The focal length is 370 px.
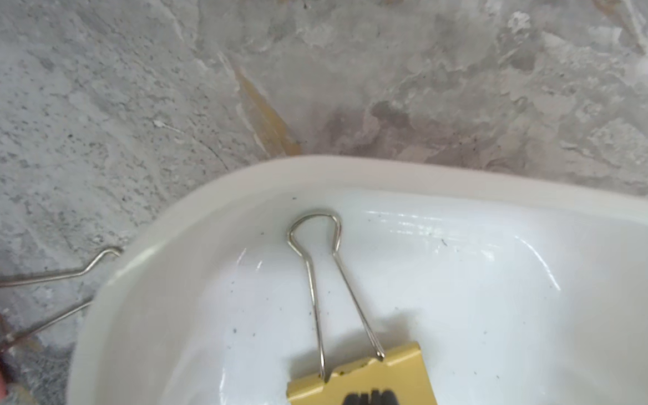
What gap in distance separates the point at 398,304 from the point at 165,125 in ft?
0.333

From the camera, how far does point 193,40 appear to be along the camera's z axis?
12.9 cm

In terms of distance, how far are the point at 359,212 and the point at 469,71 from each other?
6.3 centimetres

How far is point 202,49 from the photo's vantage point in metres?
0.129

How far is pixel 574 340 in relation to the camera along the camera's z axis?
0.142m

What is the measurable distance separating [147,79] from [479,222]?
0.125 m

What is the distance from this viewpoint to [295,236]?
136 millimetres

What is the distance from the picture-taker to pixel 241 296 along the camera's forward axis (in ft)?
0.452

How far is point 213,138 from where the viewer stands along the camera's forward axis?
0.133 meters

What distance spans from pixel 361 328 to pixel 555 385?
0.285ft

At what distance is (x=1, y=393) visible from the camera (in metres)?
0.139

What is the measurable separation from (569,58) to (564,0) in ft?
0.066

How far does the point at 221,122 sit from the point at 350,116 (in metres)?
0.044

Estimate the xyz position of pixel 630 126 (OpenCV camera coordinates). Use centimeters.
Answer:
(12.3, -2.8, 13.5)

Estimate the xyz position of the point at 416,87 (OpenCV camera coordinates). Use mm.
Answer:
(34, -39, 132)

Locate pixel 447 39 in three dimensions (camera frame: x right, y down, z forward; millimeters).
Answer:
(45, -55, 129)

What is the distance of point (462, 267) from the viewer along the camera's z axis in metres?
0.139

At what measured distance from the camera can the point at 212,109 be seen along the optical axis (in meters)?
0.132
